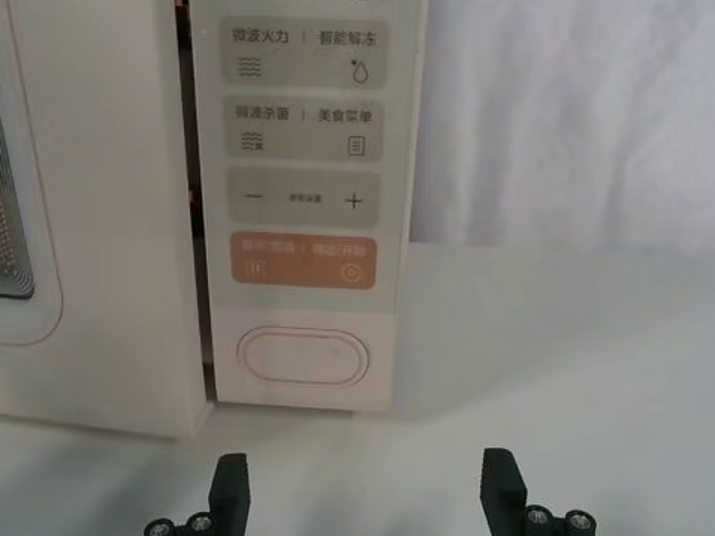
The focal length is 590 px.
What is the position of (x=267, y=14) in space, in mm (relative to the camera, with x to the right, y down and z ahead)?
(-31, -86, 199)

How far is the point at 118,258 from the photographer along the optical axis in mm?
231

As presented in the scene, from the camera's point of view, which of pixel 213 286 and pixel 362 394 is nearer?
pixel 213 286

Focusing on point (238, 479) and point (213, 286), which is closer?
point (238, 479)

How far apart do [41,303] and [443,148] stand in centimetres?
38.3

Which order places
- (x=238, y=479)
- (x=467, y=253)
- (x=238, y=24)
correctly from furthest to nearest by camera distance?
(x=467, y=253), (x=238, y=24), (x=238, y=479)

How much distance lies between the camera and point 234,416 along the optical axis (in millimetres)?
283

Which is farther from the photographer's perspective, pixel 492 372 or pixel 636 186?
pixel 636 186

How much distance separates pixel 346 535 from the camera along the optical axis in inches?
8.91

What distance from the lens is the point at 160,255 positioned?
9.04 inches

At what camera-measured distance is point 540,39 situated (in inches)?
19.65

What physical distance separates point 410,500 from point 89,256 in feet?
0.541

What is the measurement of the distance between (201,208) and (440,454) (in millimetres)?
152

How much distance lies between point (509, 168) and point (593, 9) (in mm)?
144

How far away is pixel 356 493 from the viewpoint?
245 mm

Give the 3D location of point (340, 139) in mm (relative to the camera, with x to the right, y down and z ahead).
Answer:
(-6, -47, 216)

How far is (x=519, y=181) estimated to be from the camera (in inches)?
21.68

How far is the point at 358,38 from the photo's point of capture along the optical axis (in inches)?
7.95

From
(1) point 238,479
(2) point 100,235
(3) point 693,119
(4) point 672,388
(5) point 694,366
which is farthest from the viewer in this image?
(3) point 693,119

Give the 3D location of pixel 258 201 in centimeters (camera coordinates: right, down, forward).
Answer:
(-3.9, -2.6, 22.7)

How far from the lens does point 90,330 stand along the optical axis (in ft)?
0.812

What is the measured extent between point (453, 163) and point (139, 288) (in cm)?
36.9

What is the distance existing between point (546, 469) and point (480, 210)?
13.06 inches
